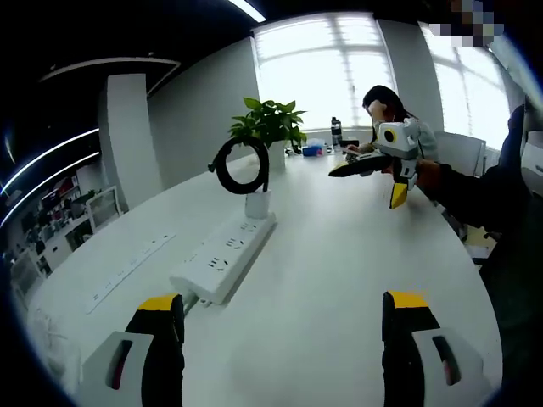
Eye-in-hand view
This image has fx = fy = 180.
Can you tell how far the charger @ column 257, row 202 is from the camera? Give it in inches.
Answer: 11.9 in
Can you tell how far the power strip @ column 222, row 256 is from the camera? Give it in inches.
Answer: 9.1 in
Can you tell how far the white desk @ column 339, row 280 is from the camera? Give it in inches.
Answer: 7.8 in
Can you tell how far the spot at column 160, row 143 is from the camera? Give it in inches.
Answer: 121.5 in
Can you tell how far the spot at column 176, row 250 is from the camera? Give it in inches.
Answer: 12.3 in
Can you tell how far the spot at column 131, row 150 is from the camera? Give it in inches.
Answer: 86.4 in
